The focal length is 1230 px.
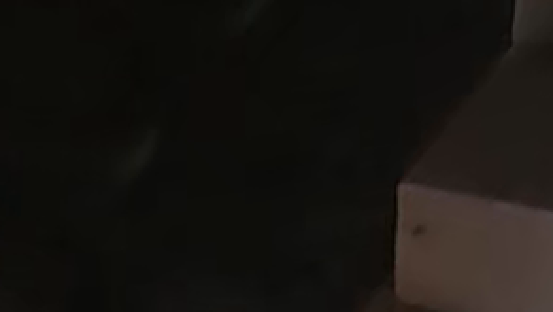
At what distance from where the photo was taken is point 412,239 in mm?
606

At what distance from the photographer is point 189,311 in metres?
1.994

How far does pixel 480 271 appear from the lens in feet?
1.979

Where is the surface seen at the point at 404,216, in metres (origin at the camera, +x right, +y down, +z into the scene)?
(0.063, 0.030, 0.601)

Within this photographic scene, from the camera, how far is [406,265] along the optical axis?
0.614 metres

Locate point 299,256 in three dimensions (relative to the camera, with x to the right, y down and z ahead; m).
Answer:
(0.036, 0.159, 1.957)

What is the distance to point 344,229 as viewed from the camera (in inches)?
75.45

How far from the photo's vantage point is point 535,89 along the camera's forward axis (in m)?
0.707

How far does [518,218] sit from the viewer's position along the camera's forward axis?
22.97 inches

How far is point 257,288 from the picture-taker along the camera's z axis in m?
1.977

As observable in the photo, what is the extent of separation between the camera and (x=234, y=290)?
6.516 ft

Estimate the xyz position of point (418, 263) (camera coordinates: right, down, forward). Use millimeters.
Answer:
(71, 54, 612)

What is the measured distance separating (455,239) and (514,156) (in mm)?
79
